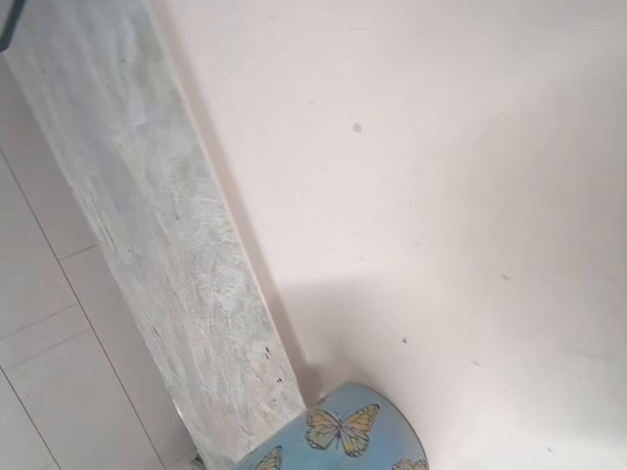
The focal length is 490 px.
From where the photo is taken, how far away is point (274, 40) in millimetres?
252

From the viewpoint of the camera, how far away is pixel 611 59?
0.145 meters

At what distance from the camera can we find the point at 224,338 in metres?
0.448

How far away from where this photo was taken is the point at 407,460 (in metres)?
0.258

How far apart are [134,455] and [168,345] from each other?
23.5 centimetres

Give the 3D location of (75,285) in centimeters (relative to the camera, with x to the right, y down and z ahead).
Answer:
(-33.8, 7.2, 70.0)

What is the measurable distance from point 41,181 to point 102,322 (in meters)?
0.196

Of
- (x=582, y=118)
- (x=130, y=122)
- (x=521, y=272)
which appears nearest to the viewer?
(x=582, y=118)

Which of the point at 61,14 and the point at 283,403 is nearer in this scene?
the point at 283,403

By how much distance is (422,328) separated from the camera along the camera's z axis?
0.773 feet

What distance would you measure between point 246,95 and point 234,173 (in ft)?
0.169

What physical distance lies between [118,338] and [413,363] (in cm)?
58.9

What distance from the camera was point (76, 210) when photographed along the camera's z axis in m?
0.716

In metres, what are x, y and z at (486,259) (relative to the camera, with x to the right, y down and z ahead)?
(0.069, 0.011, 0.195)

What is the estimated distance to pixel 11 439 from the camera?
62.7 centimetres

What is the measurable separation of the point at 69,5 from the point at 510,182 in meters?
0.397

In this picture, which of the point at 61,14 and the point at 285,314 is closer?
the point at 285,314

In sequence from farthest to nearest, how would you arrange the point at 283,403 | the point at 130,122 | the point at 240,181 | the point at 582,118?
the point at 130,122 > the point at 283,403 > the point at 240,181 > the point at 582,118

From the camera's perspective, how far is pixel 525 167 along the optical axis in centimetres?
17.2

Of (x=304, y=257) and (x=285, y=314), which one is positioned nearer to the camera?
(x=304, y=257)

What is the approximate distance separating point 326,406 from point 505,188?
161 millimetres

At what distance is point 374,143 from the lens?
8.78 inches

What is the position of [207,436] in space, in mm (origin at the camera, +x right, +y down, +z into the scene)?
(-143, 254, 618)
